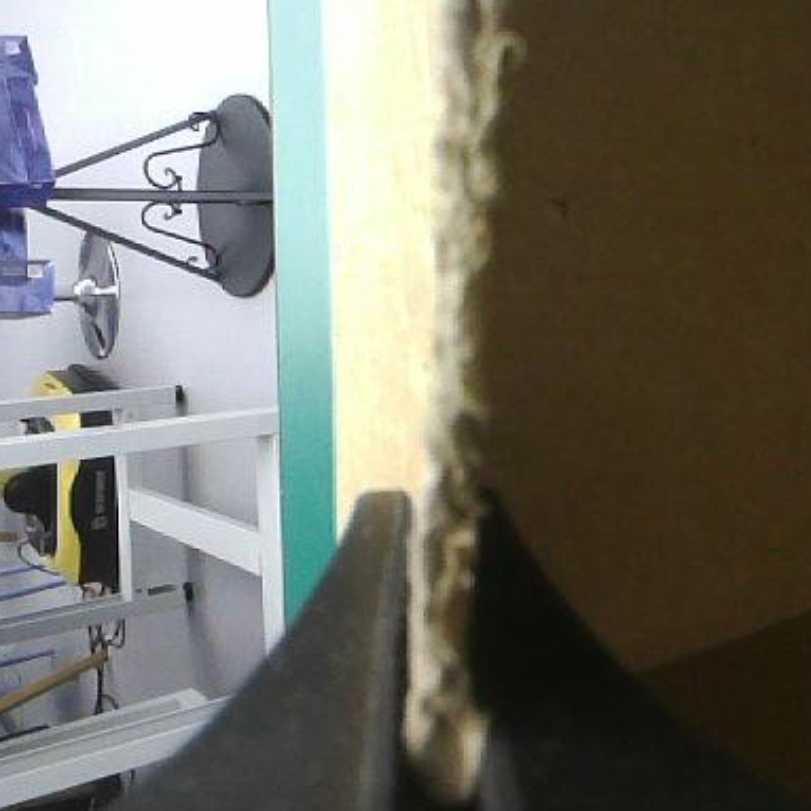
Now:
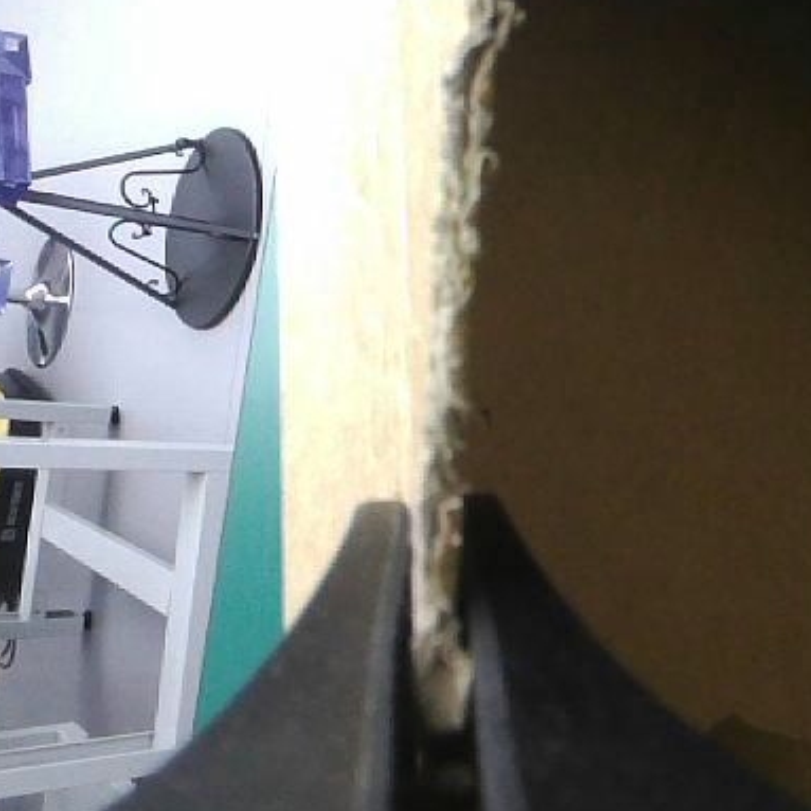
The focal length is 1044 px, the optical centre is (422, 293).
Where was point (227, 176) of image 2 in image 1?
[246, 143]
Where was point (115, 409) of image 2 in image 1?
[178, 388]
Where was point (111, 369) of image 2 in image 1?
[168, 349]
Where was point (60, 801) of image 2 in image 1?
hidden
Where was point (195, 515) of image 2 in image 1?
[271, 477]
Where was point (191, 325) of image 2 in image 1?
[237, 294]
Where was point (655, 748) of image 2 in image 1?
on the gripper
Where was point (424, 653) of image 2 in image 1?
moved
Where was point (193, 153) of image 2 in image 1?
[209, 125]
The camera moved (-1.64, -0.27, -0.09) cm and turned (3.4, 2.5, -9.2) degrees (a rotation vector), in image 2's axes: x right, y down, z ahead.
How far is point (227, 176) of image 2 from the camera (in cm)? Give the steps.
Match in image 1: (246, 143)
Lens distortion: small
Corrected for the turn = (246, 143) rotated by (-3.4, -2.5, 9.2) degrees = (222, 175)
Disparity in x = 222 - 227 = -5 px, too small to triangulate
Depth ≈ 254.7 cm
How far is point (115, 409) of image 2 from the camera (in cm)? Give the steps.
Match in image 1: (178, 388)
Lens distortion: small
Corrected for the turn = (178, 388) rotated by (-3.4, -2.5, 9.2) degrees = (111, 407)
Disparity in x = 111 - 115 = -4 px, too small to triangulate
Depth ≈ 297.6 cm
